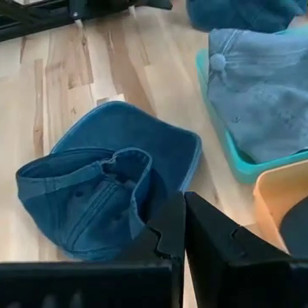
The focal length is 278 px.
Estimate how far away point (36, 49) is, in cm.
53.1
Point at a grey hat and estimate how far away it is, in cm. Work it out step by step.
Location: (293, 86)
Endpoints: (303, 150), (307, 36)
Apparent size = √((307 - 303)² + (150 - 36)²) = 114 px
True size ≈ 12.0 cm
Distance = focal length × true size / apparent size = 278 × 12.0 / 114 = 29.3 cm
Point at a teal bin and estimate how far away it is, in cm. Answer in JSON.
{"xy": [250, 162], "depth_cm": 31.3}
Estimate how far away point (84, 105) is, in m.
0.44
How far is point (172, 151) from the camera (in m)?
0.36
